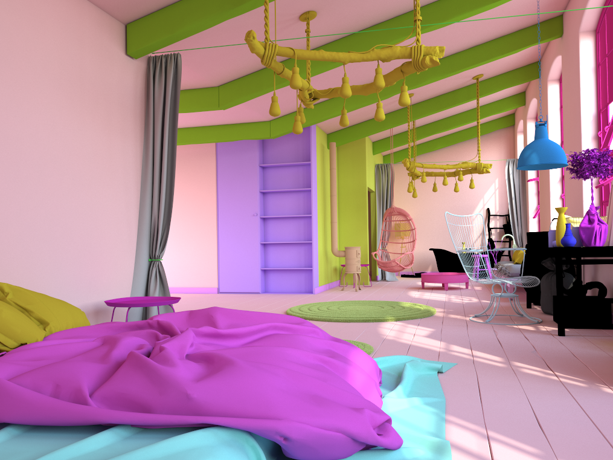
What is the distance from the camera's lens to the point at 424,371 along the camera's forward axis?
3.55 metres

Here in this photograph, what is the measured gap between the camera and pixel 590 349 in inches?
168

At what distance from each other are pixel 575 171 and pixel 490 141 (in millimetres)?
9138

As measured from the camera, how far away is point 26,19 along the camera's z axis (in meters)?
3.81

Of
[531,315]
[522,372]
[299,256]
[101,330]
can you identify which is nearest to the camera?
[101,330]

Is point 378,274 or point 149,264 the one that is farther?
point 378,274

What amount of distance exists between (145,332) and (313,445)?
130cm

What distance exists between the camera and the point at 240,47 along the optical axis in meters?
6.03

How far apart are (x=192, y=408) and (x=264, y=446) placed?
33 centimetres

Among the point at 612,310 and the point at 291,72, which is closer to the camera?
the point at 291,72

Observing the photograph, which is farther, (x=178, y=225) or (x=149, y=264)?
(x=178, y=225)

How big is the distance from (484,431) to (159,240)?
3565 millimetres

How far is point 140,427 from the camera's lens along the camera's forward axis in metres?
1.91

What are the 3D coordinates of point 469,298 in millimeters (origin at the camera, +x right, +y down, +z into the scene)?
(2521, 1064, 8262)

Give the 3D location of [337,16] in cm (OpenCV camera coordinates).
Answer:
(34, -235, 592)

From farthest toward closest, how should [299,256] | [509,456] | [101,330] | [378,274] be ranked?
[378,274] → [299,256] → [101,330] → [509,456]

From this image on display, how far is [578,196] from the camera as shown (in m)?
6.98

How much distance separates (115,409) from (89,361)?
0.49m

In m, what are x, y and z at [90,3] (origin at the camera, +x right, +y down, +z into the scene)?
(-1.80, -1.89, 4.51)

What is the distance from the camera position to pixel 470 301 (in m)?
7.84

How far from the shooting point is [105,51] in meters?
4.69

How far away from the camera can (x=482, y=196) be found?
1392 cm

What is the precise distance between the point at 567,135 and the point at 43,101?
6.72 metres
